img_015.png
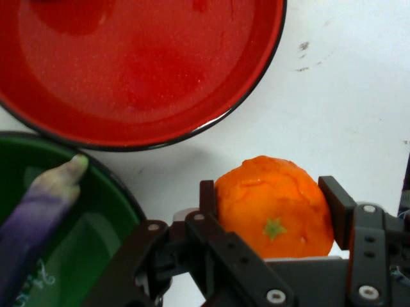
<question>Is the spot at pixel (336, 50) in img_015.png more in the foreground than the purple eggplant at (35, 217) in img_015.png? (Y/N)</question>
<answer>N.</answer>
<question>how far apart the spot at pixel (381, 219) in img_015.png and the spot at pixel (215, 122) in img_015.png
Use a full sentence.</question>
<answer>Measured point to point, the spot at pixel (381, 219) in img_015.png and the spot at pixel (215, 122) in img_015.png are 161 mm apart.</answer>
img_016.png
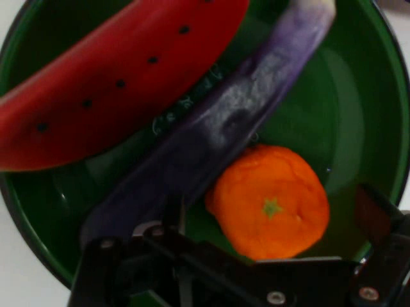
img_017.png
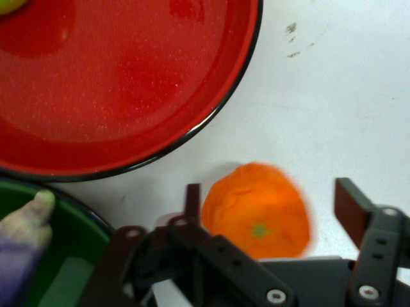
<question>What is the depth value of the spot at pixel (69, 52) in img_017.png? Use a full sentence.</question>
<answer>The distance between the lens and the spot at pixel (69, 52) in img_017.png is 282 mm.</answer>
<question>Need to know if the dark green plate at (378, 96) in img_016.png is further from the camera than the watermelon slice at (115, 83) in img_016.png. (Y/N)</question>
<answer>Y.</answer>
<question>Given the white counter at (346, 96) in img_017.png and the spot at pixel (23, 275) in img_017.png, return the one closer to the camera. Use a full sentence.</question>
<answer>From the camera's viewpoint, the closer of the white counter at (346, 96) in img_017.png and the spot at pixel (23, 275) in img_017.png is the spot at pixel (23, 275) in img_017.png.</answer>
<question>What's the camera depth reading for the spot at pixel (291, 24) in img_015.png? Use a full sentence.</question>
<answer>The z-distance from the camera to the spot at pixel (291, 24) in img_015.png is 337 mm.</answer>
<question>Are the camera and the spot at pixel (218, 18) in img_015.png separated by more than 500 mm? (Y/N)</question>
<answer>N.</answer>
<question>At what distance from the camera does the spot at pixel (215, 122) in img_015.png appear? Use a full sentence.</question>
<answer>The z-distance from the camera to the spot at pixel (215, 122) in img_015.png is 283 mm.</answer>
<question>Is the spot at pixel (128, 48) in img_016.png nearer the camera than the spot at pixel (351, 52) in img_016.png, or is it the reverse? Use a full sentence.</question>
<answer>In the depth comparison of the spot at pixel (128, 48) in img_016.png and the spot at pixel (351, 52) in img_016.png, the closer one is the spot at pixel (128, 48) in img_016.png.</answer>
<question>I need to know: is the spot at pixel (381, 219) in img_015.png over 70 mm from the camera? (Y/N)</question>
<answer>Y.</answer>
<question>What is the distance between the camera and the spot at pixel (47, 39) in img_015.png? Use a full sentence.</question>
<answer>The spot at pixel (47, 39) in img_015.png is at a depth of 316 mm.</answer>
